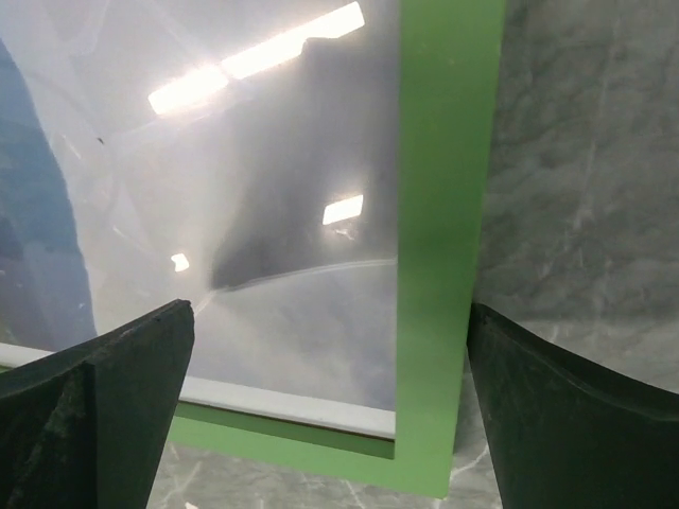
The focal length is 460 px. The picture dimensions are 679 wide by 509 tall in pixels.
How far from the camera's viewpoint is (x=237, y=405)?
0.670 ft

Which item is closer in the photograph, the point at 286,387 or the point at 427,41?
the point at 427,41

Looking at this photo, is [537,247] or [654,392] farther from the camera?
[537,247]

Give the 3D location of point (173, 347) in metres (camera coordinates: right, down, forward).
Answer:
(-0.047, 0.026, 0.131)

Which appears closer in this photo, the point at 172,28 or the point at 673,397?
the point at 673,397

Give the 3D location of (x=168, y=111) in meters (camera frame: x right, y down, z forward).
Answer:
(-0.052, -0.043, 0.139)

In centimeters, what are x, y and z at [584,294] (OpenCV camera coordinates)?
(7.4, 1.2, 13.7)

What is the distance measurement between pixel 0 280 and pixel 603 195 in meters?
0.231

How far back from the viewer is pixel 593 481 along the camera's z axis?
2.82 inches

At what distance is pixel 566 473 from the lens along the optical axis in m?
0.081

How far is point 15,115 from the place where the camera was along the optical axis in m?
0.152

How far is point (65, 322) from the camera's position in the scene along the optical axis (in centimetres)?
20.3

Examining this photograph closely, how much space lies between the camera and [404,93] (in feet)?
0.368

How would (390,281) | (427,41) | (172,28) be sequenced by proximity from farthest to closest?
(390,281), (172,28), (427,41)

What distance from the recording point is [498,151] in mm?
122

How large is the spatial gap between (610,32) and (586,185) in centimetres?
3.7

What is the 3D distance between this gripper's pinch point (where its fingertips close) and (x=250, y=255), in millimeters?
33

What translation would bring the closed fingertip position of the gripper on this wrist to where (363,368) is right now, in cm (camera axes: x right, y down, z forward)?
(1.3, 2.5, 2.2)

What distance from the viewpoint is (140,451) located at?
111 millimetres

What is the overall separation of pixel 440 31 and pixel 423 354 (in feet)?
0.316

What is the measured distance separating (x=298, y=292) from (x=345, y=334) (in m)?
0.023

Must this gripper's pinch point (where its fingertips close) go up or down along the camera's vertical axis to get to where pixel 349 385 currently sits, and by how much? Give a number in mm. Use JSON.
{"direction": "down", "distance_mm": 33}

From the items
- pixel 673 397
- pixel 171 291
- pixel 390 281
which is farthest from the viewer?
pixel 171 291

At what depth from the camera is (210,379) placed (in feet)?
0.652

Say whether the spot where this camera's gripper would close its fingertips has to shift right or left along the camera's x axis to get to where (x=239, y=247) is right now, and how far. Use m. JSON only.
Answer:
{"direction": "left", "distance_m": 0.031}
